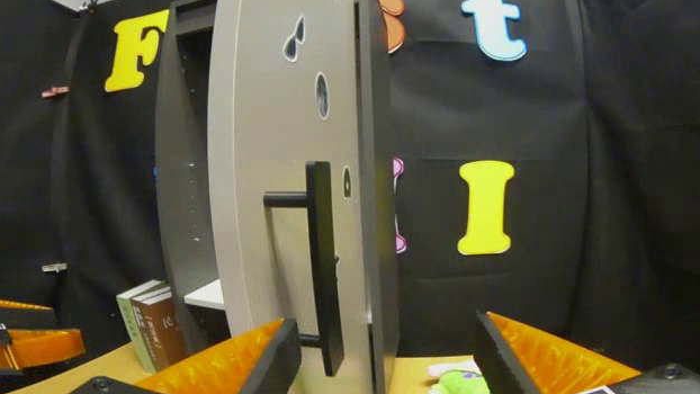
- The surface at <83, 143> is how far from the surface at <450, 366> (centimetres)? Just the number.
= 122
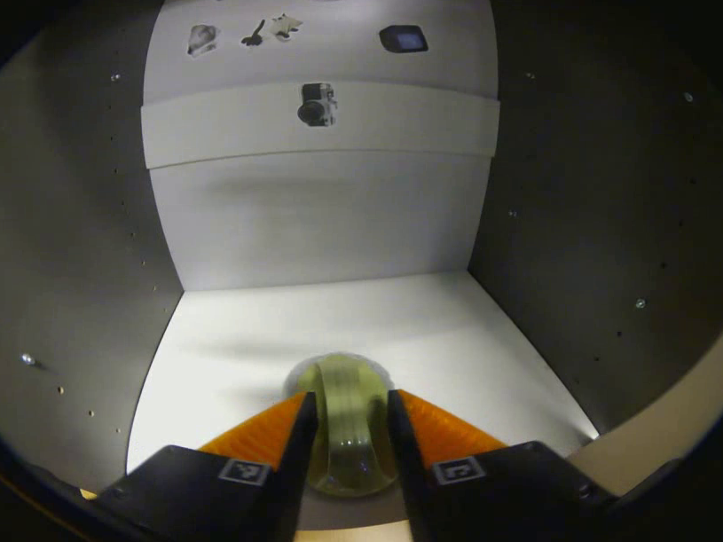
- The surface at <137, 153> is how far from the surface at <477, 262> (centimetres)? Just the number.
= 39
